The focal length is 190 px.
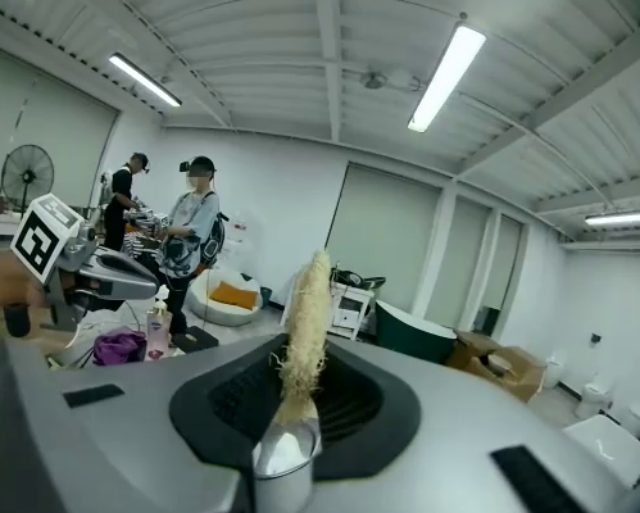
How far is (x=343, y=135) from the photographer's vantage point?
97.78 inches

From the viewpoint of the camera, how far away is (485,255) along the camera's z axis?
2.623m

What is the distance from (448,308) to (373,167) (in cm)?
254.6

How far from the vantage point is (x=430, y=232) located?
9.183 ft

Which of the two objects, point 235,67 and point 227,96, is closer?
point 235,67

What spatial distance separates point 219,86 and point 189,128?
164.5 cm

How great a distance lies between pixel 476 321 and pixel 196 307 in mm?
4237

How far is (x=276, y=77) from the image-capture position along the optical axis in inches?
63.46

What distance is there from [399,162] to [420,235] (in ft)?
3.873

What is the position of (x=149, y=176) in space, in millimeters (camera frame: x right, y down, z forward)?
(-3575, -1632, 2968)

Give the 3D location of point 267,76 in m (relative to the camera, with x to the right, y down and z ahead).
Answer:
(-0.576, -2.039, 1.603)

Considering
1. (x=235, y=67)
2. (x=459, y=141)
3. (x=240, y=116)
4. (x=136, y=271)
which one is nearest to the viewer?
(x=136, y=271)

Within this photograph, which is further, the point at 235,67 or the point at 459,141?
the point at 459,141

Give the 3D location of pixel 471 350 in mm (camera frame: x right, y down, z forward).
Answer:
(1864, 1185, 1937)

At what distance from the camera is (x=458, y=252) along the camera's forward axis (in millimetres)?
2749

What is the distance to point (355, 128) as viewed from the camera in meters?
2.374

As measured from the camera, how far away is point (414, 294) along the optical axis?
2.857 meters

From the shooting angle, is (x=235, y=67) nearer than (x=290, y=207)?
Yes

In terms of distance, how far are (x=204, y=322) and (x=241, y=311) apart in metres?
0.441

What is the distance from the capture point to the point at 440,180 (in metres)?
2.624

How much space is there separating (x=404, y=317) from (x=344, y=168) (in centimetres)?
230.7

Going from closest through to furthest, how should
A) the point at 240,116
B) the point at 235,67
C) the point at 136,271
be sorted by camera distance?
the point at 136,271 → the point at 235,67 → the point at 240,116

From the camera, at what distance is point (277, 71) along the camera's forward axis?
4.930ft
